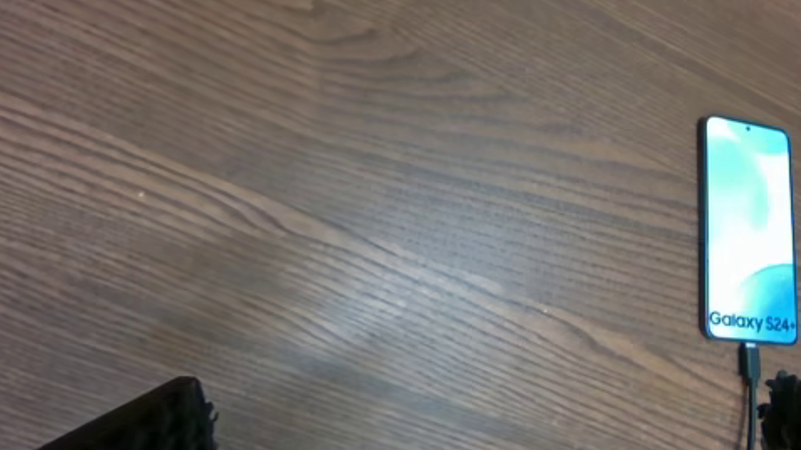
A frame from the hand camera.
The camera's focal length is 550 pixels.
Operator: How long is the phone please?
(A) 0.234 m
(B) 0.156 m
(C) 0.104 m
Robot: B
